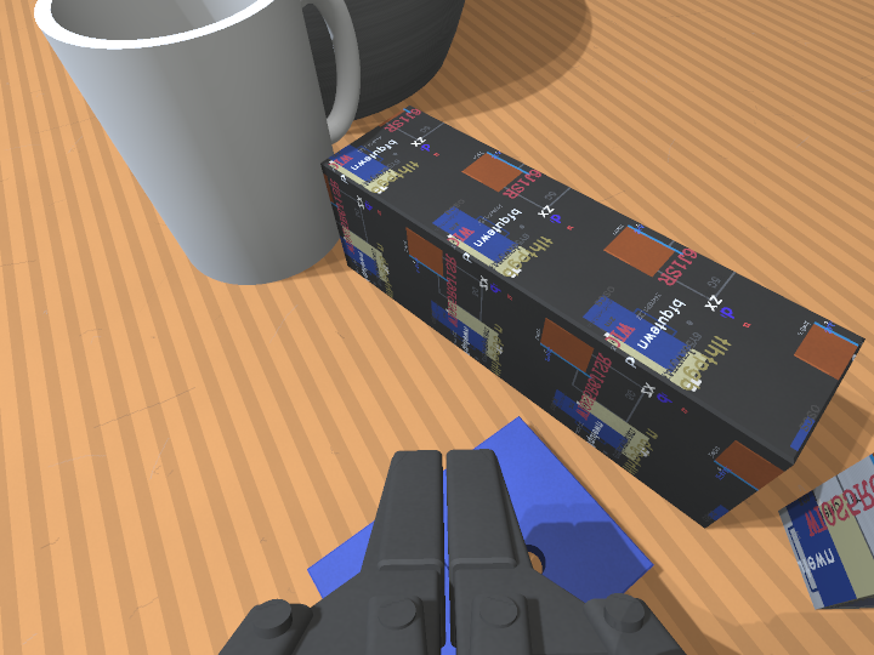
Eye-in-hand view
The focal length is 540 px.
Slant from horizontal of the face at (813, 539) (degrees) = 90
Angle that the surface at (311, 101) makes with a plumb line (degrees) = 0
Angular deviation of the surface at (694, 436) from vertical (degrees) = 0
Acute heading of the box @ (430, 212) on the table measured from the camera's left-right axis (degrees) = 43
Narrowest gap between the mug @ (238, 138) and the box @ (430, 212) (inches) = 0.4
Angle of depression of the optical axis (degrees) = 55
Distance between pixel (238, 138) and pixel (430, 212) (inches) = 2.5
